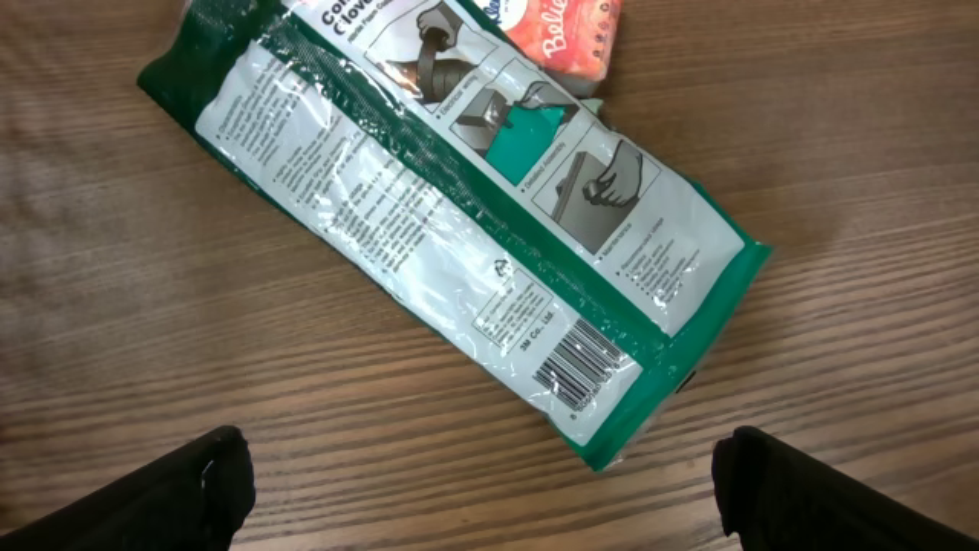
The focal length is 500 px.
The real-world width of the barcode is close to 3 cm.
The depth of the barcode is 23 cm.
